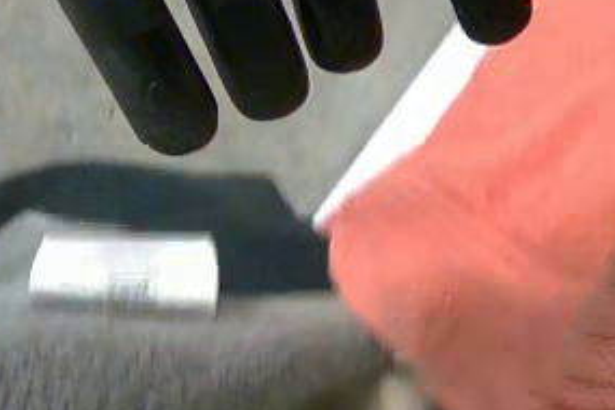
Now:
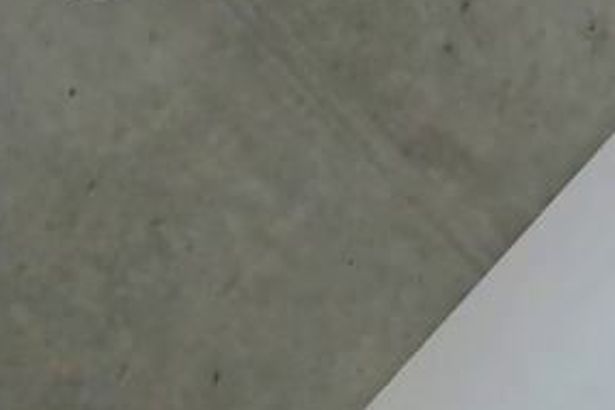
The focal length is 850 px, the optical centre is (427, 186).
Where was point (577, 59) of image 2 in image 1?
out of view
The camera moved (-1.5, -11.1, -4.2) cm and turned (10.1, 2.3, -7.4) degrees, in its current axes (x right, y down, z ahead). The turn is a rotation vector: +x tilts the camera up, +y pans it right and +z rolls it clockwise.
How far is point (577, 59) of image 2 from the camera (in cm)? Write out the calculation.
In image 1: out of view, so can't triangulate
Estimated depth ≈ 72.9 cm
